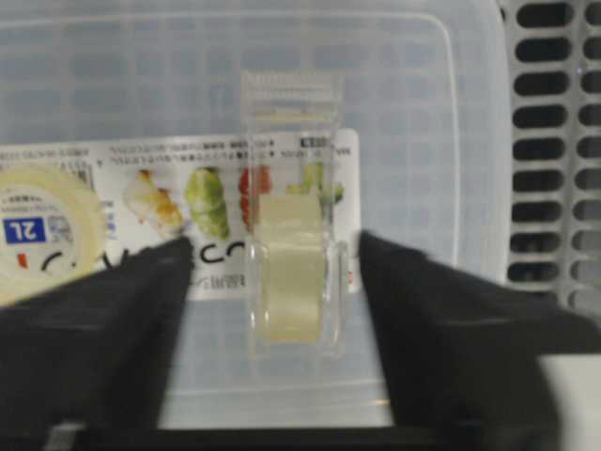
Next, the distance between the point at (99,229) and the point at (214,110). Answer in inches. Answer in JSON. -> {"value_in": 2.1}
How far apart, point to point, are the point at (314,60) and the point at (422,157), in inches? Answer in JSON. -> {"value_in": 2.0}
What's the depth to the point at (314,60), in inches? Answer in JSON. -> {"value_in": 7.8}
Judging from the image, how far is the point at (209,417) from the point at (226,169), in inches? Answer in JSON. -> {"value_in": 3.8}
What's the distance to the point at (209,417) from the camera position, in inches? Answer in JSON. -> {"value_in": 8.8}
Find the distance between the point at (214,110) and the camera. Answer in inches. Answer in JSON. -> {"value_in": 7.7}
